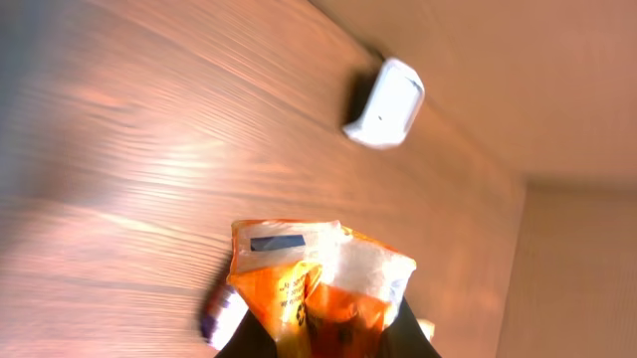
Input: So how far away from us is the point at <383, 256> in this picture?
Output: Approximately 0.077 m.
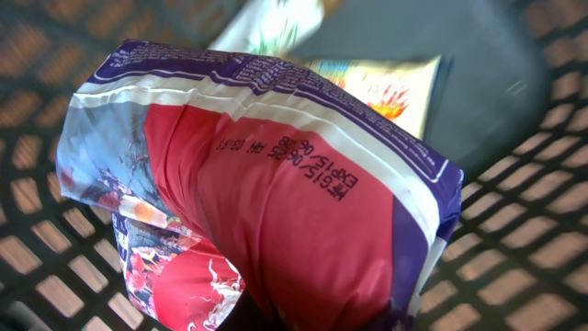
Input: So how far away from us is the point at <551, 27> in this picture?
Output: Approximately 0.222 m.
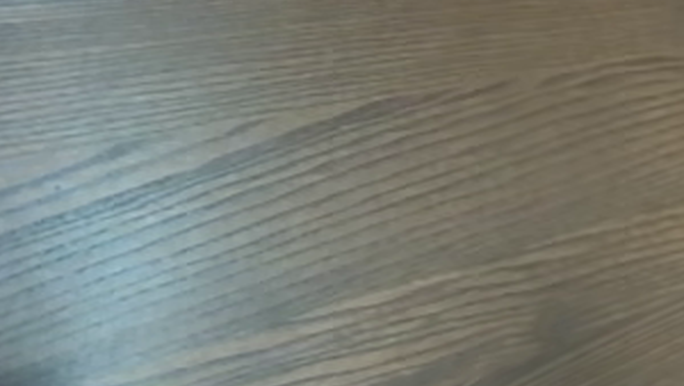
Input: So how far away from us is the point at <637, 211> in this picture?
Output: Approximately 0.567 m.
